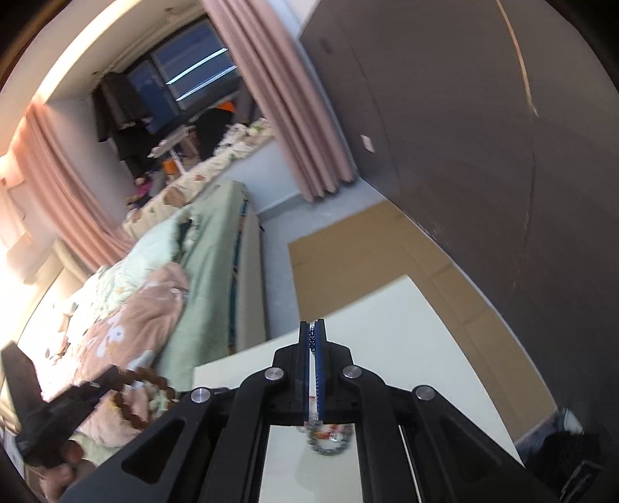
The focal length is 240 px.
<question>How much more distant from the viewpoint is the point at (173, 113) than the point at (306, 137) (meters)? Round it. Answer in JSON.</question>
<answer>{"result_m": 0.5}</answer>
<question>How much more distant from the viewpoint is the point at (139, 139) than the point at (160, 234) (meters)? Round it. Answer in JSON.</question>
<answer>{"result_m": 0.7}</answer>
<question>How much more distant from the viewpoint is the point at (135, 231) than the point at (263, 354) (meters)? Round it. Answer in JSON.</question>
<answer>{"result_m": 1.3}</answer>
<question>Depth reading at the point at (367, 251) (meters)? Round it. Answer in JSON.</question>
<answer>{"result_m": 1.1}</answer>
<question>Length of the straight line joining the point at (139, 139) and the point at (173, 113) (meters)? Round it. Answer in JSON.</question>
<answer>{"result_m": 0.6}</answer>
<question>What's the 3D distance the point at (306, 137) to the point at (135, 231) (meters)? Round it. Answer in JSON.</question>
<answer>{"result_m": 1.6}</answer>
